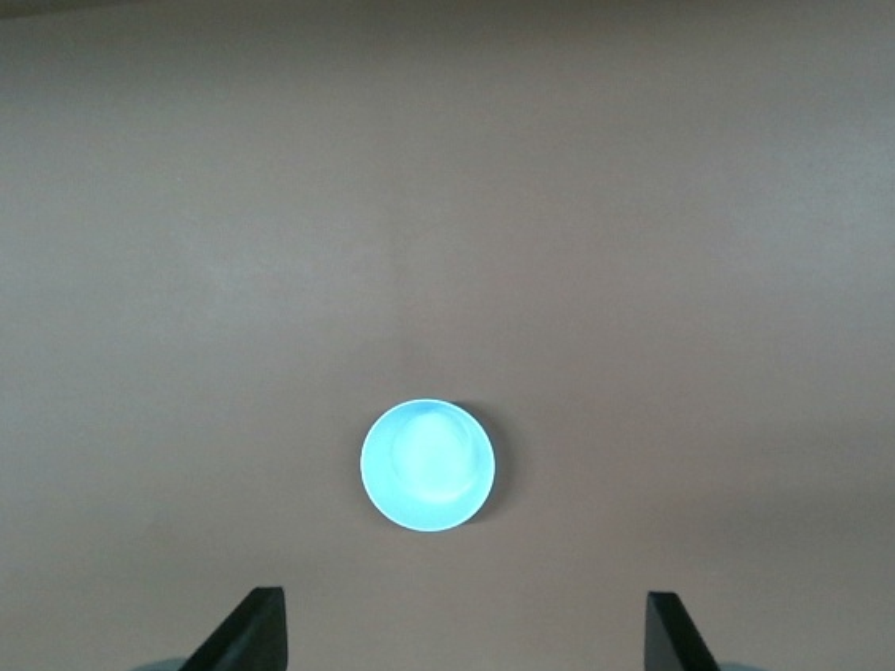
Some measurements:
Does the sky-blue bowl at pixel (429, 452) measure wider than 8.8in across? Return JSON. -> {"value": false}
